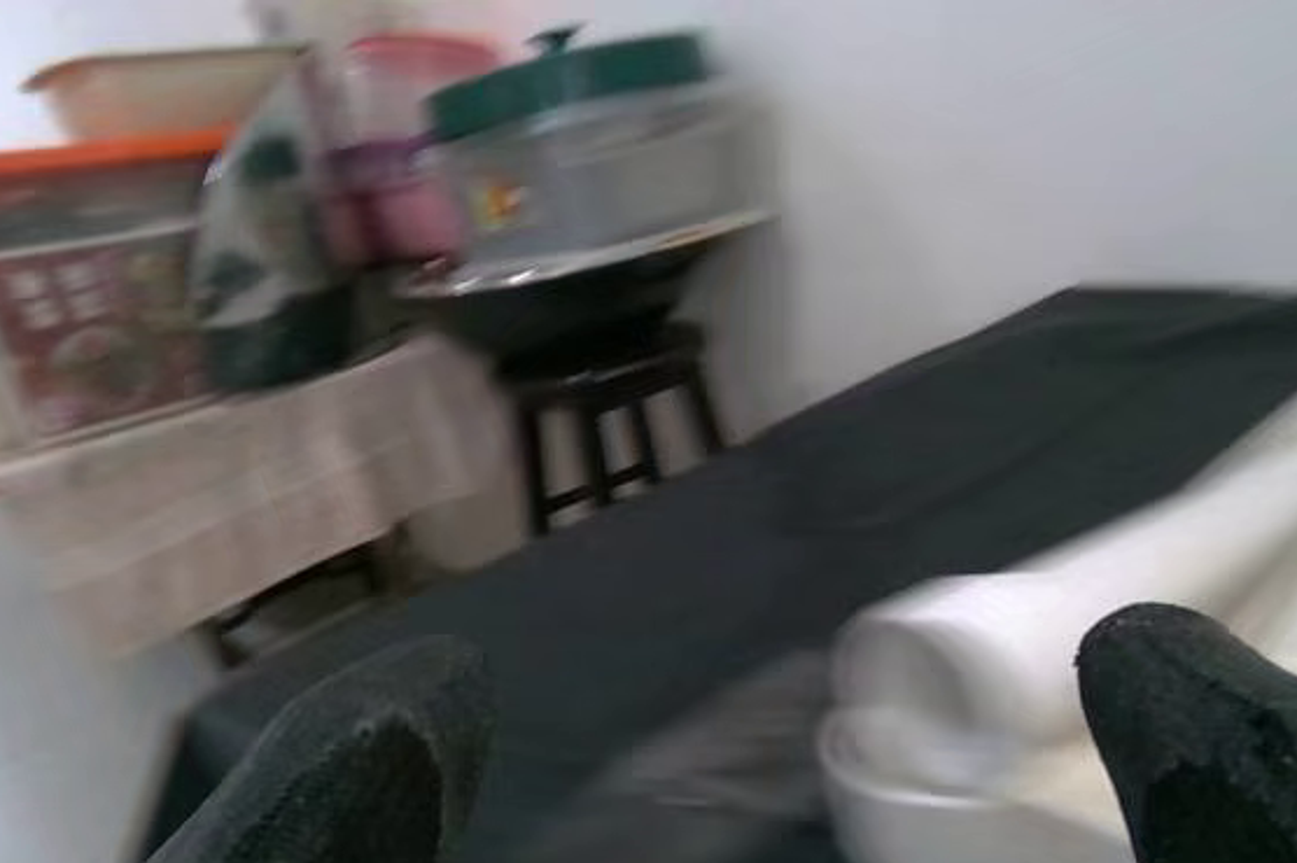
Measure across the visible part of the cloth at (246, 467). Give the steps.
Actual size ≈ 20.9 cm
Opposite edges: (227, 400), (279, 579)
Size in the image = √((279 − 227)² + (579 − 400)²) = 186 px
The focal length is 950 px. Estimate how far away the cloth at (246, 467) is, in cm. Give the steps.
Depth = focal length × actual size / size in the image = 950 × 20.9 / 186 = 106.7 cm
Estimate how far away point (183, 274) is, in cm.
100.8
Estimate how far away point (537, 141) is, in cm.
89.3
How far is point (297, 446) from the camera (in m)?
1.09
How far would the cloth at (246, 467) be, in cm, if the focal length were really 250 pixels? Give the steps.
Depth = focal length × actual size / size in the image = 250 × 20.9 / 186 = 28.1 cm
